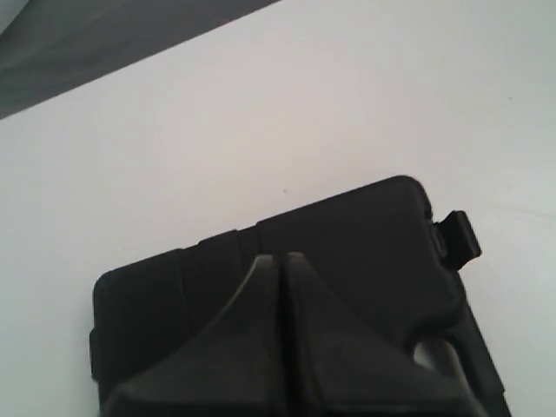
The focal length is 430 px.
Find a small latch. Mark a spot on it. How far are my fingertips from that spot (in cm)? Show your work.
Where the fingertips would meet: pixel (282, 303), depth ≈ 12.0 cm
Small latch: pixel (456, 230), depth ≈ 23.1 cm
Ahead = object depth - fingertip depth = 23.1 - 12.0 = 11.1 cm
Right of the fingertips ≈ 9.5 cm
Down from the fingertips ≈ -1.0 cm
Straight-line distance = sqrt(ahead^2 + right^2 + down^2) = sqrt(11.1^2 + 9.5^2 + (-1.0)^2) = 14.6 cm
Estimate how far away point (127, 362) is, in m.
0.246
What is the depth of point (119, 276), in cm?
26.4
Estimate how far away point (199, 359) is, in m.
0.066
